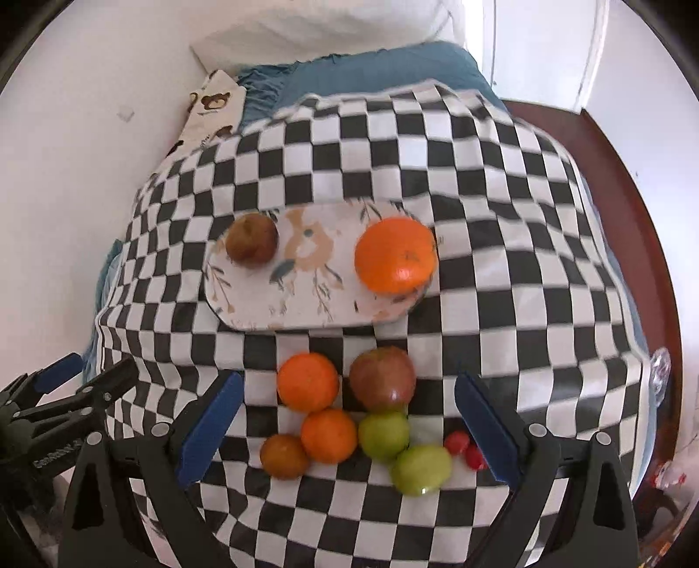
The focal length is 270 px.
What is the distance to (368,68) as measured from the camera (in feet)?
2.981

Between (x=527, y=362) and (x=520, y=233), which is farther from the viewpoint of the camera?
(x=520, y=233)

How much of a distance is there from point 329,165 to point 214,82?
1.302m

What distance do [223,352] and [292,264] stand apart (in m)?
0.135

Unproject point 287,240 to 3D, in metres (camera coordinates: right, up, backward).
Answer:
(-0.077, 0.071, -0.331)

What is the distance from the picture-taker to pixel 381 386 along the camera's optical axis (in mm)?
234

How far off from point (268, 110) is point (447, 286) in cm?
118.1

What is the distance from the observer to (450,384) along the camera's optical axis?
23.9cm

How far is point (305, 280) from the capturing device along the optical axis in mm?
315

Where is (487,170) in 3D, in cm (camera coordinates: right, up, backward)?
(18.1, 16.3, -28.7)

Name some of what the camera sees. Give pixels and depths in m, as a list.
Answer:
- large orange [395, 256]: 0.240 m
- brown apple [252, 238]: 0.282 m
- black-and-white checkered cloth [502, 271]: 0.247 m
- darker orange fruit [284, 457]: 0.235 m
- oval floral tray [279, 301]: 0.309 m
- red-green apple [382, 379]: 0.235 m

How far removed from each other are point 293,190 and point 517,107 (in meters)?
1.870

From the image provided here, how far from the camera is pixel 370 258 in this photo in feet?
0.826

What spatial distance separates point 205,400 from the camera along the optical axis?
84mm

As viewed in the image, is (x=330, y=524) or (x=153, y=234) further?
(x=153, y=234)

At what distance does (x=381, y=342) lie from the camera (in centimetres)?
28.7

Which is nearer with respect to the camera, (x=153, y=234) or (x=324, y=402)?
(x=324, y=402)

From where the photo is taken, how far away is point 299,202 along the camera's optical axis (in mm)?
331
